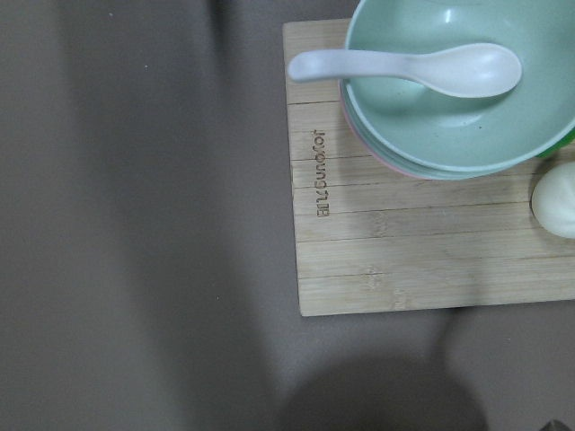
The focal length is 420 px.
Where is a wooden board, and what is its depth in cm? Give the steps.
Location: (402, 242)
Edge pixels: (293, 197), (535, 183)
Span in the image = √((535 - 293)² + (197 - 183)²) = 242 px
Real span ≈ 19.9 cm
Depth = focal length × real span / span in the image = 420 × 19.9 / 242 = 34.5 cm
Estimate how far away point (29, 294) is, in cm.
36.4
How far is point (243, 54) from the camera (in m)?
0.343
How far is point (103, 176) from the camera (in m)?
0.354
